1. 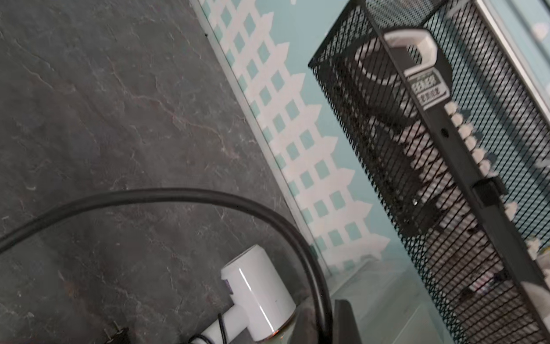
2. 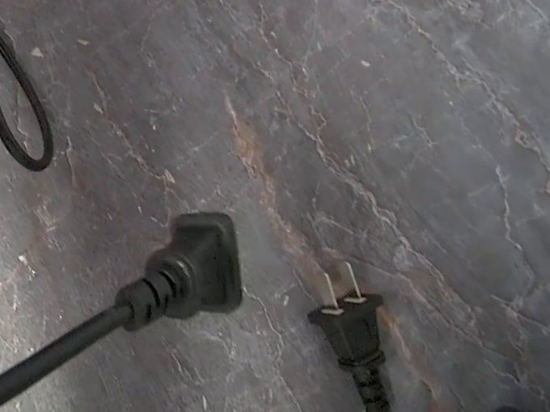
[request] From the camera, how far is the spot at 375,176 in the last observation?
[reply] ~11.0 inches
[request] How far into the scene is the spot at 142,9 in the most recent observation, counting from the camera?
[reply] ~10.5 inches
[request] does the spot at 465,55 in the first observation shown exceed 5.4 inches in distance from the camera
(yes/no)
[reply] yes
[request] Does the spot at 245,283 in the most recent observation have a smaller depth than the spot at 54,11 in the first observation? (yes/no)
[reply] yes
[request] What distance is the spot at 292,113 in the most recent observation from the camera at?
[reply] ~10.9 inches
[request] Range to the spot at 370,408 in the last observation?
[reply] ~10.2 inches
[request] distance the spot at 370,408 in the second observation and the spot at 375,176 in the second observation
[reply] ~3.7 inches
